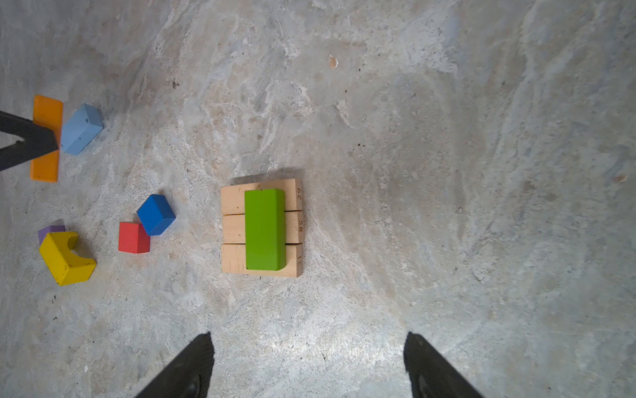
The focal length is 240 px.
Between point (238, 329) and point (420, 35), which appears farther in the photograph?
point (238, 329)

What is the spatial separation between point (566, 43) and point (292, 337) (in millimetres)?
275

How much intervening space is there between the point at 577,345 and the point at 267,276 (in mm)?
219

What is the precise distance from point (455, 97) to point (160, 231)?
0.30 metres

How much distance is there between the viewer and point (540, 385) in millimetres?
153

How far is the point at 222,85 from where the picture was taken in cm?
24.0

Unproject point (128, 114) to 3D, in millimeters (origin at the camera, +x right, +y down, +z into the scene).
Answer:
(-227, -94, 278)

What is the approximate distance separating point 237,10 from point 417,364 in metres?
0.30

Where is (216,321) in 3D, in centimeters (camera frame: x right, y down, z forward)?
(-10.2, 11.5, 22.7)

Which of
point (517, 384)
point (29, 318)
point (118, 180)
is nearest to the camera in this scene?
point (517, 384)

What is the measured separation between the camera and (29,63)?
345 mm

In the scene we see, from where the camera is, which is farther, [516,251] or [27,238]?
[27,238]

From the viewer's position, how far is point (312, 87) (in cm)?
21.1

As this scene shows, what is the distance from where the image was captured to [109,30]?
294 millimetres

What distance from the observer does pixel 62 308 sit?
0.981 ft

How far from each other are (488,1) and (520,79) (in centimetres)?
5.6

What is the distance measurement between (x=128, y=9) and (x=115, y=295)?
1.053ft

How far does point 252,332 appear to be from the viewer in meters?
0.21

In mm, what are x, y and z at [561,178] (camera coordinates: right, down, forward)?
(154, -12, 159)

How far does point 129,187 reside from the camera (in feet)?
0.89

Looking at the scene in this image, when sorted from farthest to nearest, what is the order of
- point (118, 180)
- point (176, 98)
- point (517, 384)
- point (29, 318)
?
point (29, 318) > point (118, 180) > point (176, 98) > point (517, 384)

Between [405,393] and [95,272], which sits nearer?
[405,393]

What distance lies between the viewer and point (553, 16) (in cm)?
16.6
